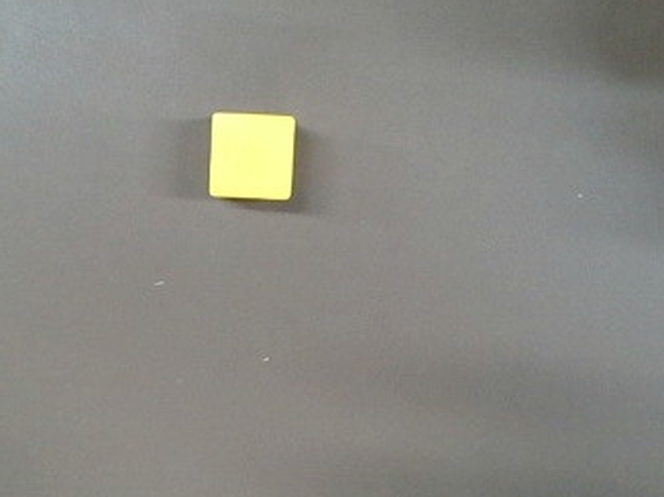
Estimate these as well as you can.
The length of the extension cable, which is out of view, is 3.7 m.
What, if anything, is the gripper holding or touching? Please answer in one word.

Nothing

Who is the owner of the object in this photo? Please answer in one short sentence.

The photo does not show who owns it.

Is distance camera to the block at 251,157 smaller than 40 cm? (yes/no)

No

Would point 561,113 be more than 120 cm from the camera in this shot? (yes/no)

No

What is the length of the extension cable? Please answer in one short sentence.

The extension cable is 3.7 m long.

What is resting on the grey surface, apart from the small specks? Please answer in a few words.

A yellow block

Under 40 cm from the camera, point 157,263? (yes/no)

No

